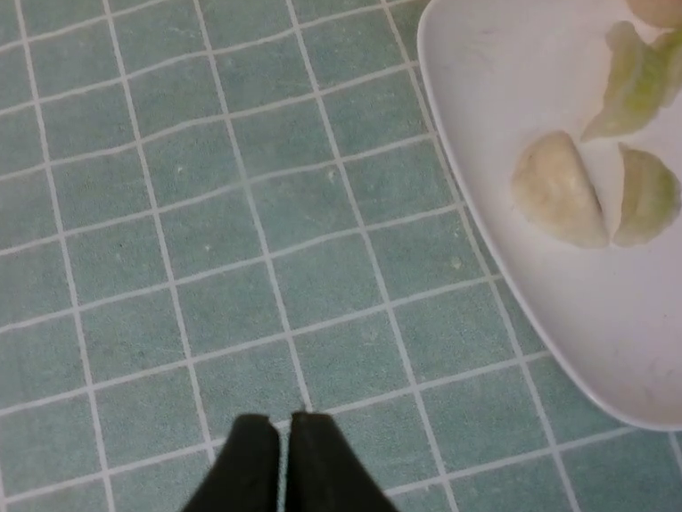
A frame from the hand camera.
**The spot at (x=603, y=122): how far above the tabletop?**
0.017 metres.

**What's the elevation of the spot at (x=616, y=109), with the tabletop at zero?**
0.022 metres.

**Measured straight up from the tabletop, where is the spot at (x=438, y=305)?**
0.000 metres.

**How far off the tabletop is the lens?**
0.359 metres.

